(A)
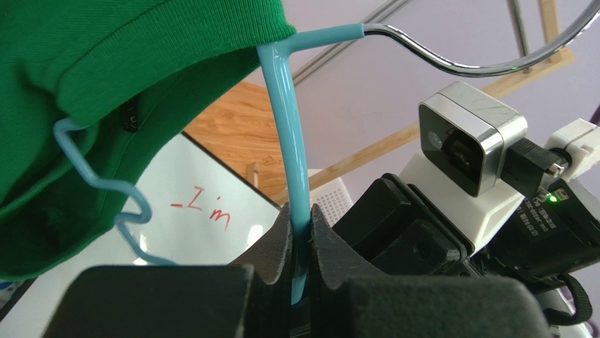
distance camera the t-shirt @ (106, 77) It's about 10.3 cm away.
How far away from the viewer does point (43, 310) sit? Maybe 27.5 cm.
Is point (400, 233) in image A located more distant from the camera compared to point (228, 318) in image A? Yes
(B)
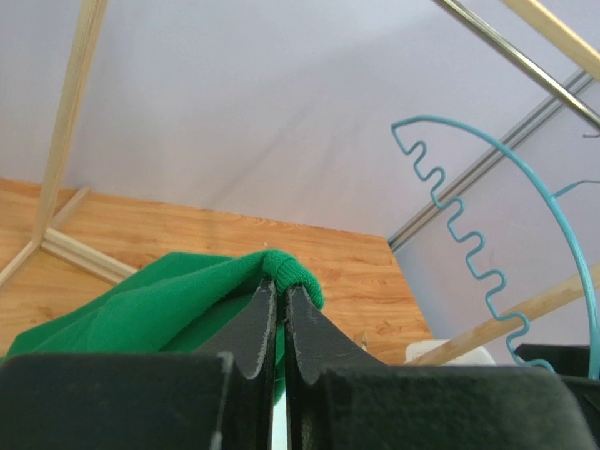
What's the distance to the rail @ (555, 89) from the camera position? Depth: 34.7 cm.
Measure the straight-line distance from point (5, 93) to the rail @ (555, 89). Somewhere around 64.2 cm.
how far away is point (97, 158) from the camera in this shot Its depth is about 65.7 cm.
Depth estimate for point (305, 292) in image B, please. Maybe 12.2 cm.
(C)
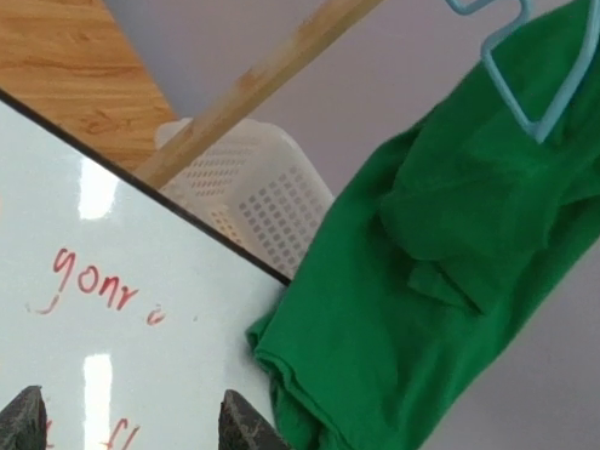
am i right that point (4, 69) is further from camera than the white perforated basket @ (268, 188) No
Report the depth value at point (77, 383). Estimated at 41.4 cm.
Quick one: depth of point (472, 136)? 48.9 cm or so.
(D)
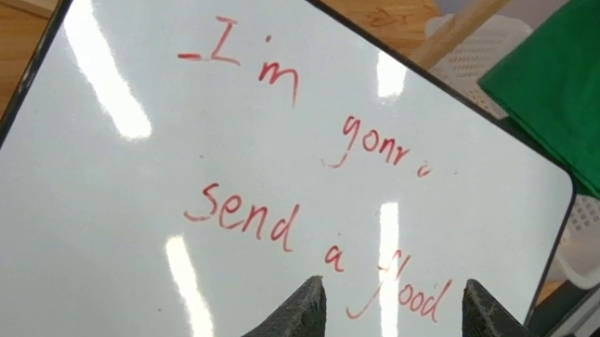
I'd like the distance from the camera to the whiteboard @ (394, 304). Maybe 44.4 cm.
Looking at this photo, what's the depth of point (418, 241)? Point (418, 241) sits about 44.9 cm away.
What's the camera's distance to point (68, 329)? About 35.5 cm.
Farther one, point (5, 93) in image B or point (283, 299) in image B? Point (5, 93) in image B is the farther one.
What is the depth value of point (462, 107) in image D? Depth: 45.5 cm.
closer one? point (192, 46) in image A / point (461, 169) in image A That's point (192, 46) in image A.
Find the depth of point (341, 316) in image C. The depth is 51.4 cm.
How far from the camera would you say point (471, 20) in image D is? Approximately 54.9 cm.
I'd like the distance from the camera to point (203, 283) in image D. 38.5 cm from the camera.
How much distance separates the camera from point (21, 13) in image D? Roughly 53.0 cm from the viewpoint.
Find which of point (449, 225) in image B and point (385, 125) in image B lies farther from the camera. I think point (449, 225) in image B.
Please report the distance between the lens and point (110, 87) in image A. Around 10.5 cm.
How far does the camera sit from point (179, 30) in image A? 9.4 cm.
